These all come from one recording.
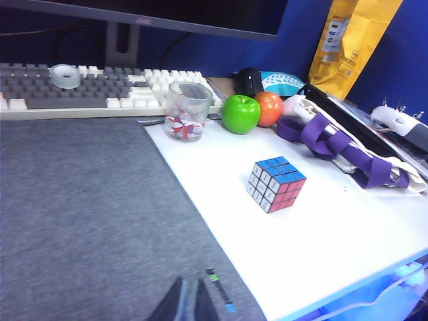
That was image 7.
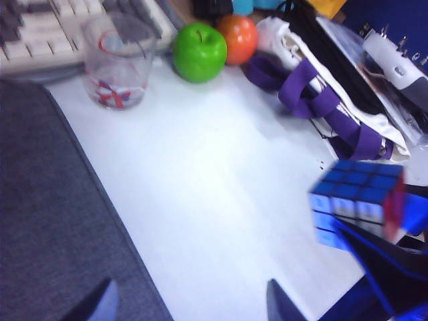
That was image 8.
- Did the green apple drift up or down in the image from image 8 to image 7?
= down
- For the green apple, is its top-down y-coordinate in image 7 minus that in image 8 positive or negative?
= positive
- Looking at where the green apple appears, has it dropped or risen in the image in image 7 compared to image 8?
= dropped
